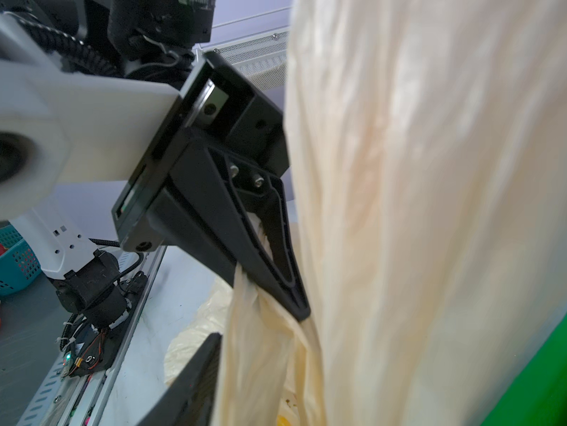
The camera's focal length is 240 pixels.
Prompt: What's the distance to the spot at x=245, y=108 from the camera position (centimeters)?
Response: Somewhere near 11.5 cm.

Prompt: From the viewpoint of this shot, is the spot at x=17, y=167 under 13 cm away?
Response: yes

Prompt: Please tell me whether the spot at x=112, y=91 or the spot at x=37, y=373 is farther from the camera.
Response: Probably the spot at x=37, y=373.

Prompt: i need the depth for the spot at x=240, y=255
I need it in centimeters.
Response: It's about 9.8 cm away.

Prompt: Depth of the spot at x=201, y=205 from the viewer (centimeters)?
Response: Maybe 10.2 cm.

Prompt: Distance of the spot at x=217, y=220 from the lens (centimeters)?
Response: I'd say 10.0 cm.

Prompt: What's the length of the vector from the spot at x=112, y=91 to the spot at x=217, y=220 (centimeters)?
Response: It's about 5.7 cm.

